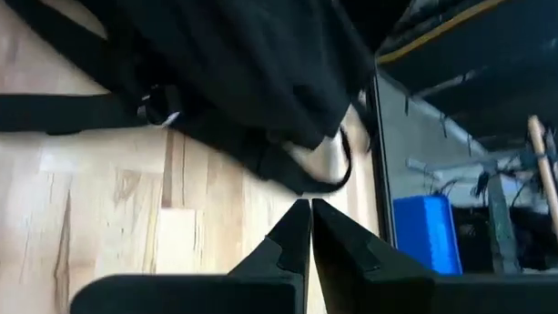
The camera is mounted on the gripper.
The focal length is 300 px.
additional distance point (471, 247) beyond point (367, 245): 203.6 centimeters.
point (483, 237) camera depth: 206.7 centimeters.
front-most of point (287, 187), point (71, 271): Point (71, 271).
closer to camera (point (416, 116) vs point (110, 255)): Point (110, 255).
